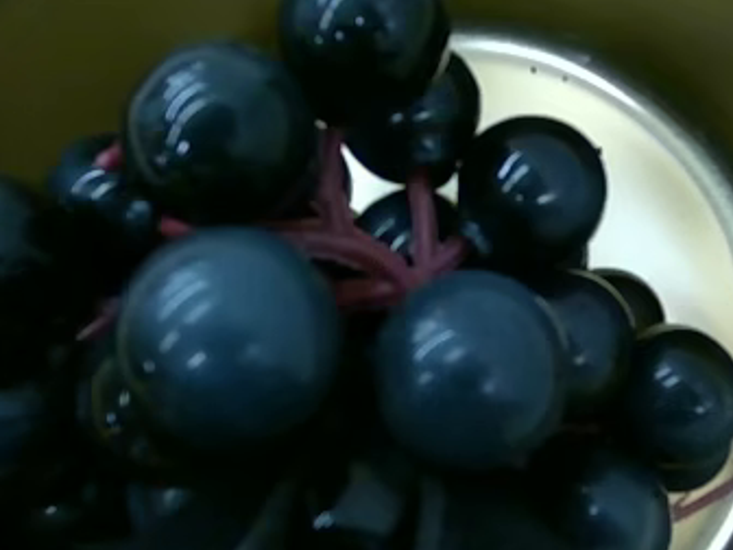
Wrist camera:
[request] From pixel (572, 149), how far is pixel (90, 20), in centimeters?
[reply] ~6.7 cm.
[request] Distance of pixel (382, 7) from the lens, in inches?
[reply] ~3.7 in.
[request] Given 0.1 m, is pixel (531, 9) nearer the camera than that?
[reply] No.
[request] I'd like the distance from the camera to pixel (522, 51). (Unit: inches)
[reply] ~6.3 in.
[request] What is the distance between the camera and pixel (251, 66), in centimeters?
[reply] ~9.4 cm.
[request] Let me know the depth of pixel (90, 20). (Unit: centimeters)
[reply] ~11.8 cm.
